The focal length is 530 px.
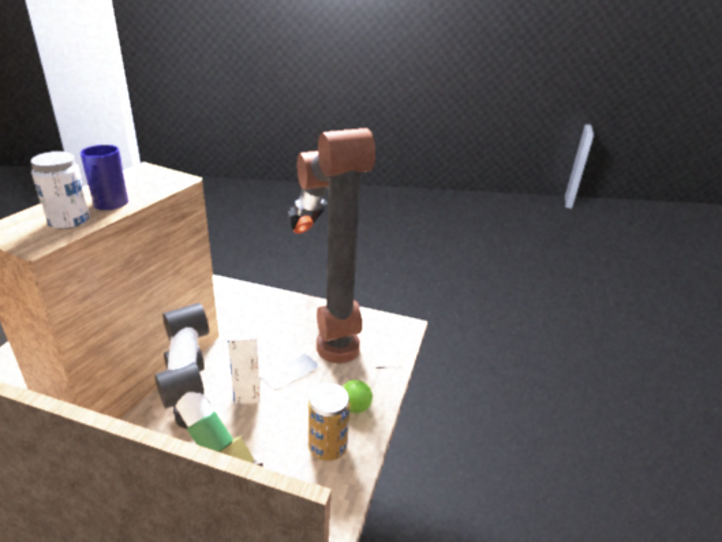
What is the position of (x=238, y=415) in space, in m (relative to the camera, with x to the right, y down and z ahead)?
(-0.287, 0.337, 1.210)

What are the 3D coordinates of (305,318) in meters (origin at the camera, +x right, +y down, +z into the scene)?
(-0.166, 0.140, 1.541)

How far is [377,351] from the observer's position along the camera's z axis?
56.60 inches

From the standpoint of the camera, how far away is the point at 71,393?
40.67 inches

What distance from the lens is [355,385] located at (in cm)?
122.1

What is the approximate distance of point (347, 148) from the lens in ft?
3.61

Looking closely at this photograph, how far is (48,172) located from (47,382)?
1.504ft

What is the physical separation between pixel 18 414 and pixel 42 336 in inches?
13.77

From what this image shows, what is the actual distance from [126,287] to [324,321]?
1.586 feet

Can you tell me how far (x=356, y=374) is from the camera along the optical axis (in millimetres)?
1355

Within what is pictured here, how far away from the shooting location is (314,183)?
1.32 metres

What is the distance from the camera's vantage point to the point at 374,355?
1.42 meters

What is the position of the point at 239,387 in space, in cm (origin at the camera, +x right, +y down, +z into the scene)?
(-28.4, 27.0, 121.2)

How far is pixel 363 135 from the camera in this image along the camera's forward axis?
3.673 ft

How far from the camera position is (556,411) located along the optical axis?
7.026ft

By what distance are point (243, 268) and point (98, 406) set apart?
6.011 ft
